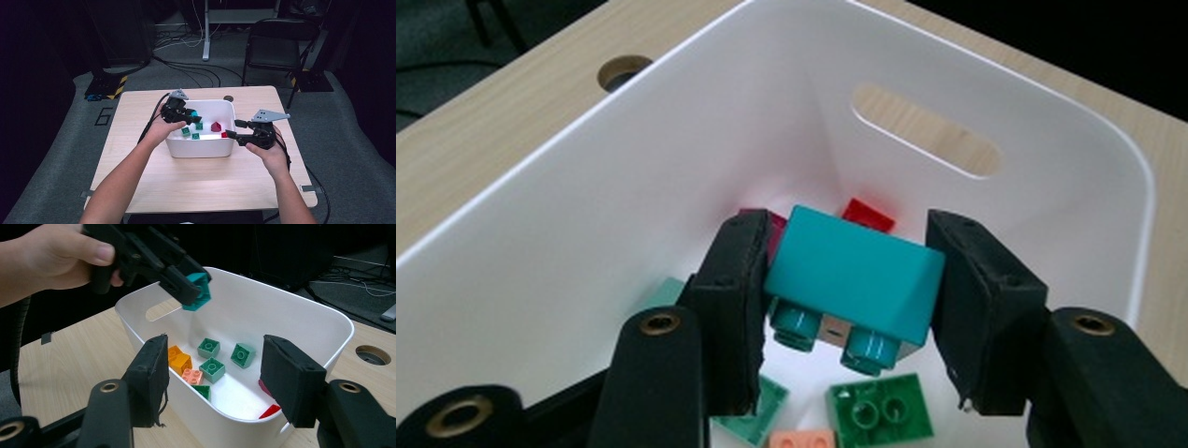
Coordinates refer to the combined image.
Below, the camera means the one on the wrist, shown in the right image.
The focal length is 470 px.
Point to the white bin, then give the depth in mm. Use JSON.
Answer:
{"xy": [1041, 199], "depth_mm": 215}

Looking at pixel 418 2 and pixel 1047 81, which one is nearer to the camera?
pixel 1047 81

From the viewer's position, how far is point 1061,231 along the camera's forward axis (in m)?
0.20

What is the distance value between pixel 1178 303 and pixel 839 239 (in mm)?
335

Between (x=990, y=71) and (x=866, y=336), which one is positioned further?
(x=990, y=71)

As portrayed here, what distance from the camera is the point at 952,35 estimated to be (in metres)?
0.44

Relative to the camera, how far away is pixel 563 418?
6.5 centimetres

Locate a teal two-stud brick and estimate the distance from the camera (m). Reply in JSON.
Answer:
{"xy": [851, 276], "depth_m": 0.090}

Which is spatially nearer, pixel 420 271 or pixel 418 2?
pixel 420 271

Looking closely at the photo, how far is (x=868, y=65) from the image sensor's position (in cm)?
22.4

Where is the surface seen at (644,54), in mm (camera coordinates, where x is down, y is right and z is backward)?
(-146, -126, -402)

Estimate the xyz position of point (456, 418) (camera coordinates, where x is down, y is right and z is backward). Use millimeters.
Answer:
(25, -42, -59)

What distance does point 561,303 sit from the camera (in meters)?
0.20

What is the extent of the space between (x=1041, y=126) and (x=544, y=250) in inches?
8.12

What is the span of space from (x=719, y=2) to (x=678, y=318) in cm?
44.2

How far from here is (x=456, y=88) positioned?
1.22m

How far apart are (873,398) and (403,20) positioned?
5.645ft

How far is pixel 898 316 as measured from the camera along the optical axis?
8.7 centimetres

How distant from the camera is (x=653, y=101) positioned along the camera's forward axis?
185mm
